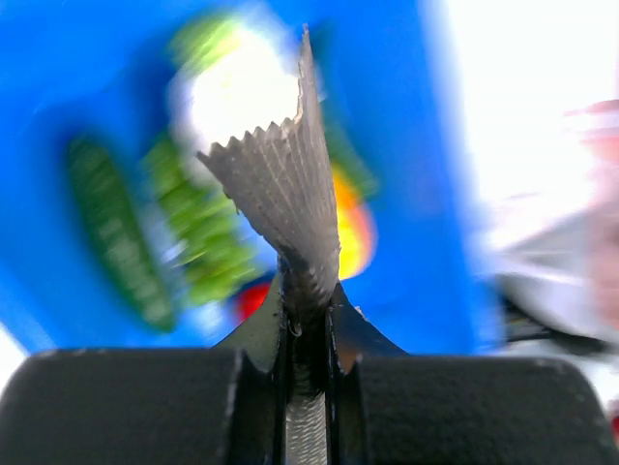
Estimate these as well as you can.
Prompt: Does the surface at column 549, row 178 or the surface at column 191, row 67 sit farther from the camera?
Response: the surface at column 549, row 178

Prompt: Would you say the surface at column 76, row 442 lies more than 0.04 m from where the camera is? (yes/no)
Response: no

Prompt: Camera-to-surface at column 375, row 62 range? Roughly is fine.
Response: approximately 0.29 m

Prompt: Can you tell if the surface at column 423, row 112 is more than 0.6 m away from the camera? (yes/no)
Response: no

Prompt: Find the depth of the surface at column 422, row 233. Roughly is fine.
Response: approximately 0.34 m

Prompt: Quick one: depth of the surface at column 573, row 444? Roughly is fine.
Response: approximately 0.03 m

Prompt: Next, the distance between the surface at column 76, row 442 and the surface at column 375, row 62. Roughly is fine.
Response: approximately 0.31 m

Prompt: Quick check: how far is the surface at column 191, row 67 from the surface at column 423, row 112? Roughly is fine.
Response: approximately 0.17 m

